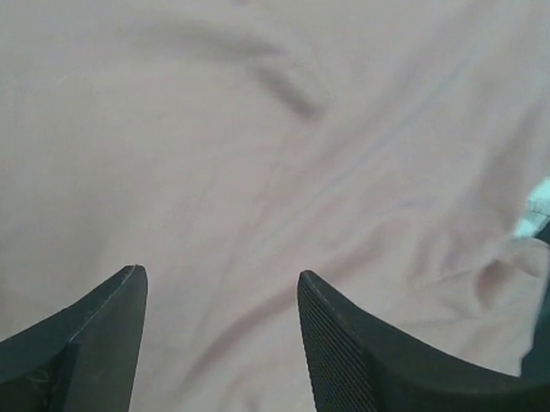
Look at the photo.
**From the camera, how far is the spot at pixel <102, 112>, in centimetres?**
Somewhere near 21.8 centimetres.

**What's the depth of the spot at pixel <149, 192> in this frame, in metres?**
Estimated at 0.235 metres.

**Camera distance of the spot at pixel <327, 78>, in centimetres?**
Approximately 26.1 centimetres.

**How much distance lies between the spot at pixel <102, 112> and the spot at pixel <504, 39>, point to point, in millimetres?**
Approximately 237 millimetres.

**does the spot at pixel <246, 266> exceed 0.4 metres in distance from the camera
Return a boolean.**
false

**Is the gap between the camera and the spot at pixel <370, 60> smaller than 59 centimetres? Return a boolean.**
true

